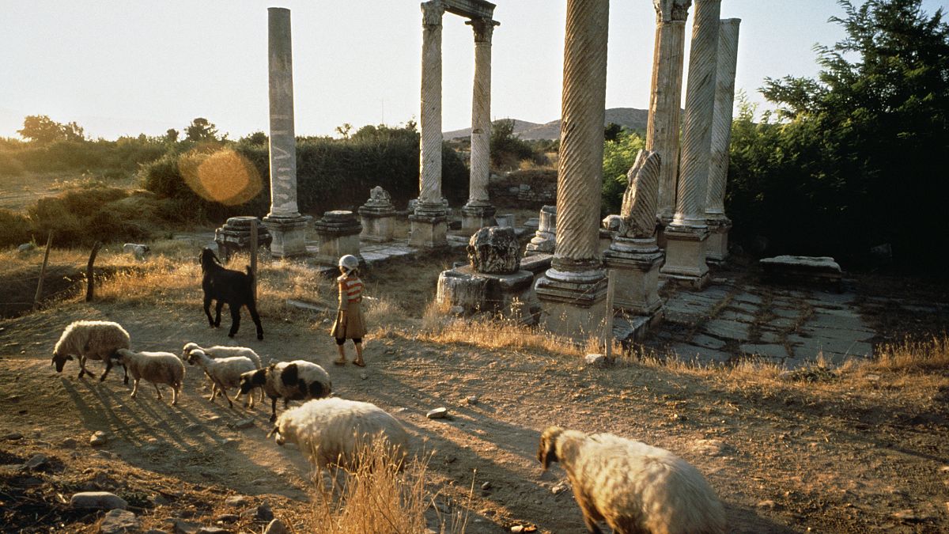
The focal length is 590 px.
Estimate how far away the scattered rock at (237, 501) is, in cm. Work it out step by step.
Endpoints: (224, 501), (251, 501)
Actual size ~ 15.5 cm
Size in the image = 251 - 224 = 27 px
Depth = focal length * actual size / size in the image = 590 * 15.5 / 27 = 338.7 cm
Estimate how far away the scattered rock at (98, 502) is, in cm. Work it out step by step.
Endpoints: (69, 501), (126, 501)
Actual size ~ 29.5 cm
Size in the image = 126 - 69 = 57 px
Depth = focal length * actual size / size in the image = 590 * 29.5 / 57 = 305.4 cm
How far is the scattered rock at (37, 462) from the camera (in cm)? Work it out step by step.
Endpoints: (21, 468), (48, 459)
Actual size ~ 17.2 cm
Size in the image = sqrt((48 - 21)**2 + (468 - 459)**2) = 28 px
Depth = focal length * actual size / size in the image = 590 * 17.2 / 28 = 362.4 cm
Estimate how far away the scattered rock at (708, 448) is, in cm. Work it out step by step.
Endpoints: (693, 447), (728, 448)
Actual size ~ 26.2 cm
Size in the image = sqrt((728 - 693)**2 + (448 - 447)**2) = 35 px
Depth = focal length * actual size / size in the image = 590 * 26.2 / 35 = 441.7 cm
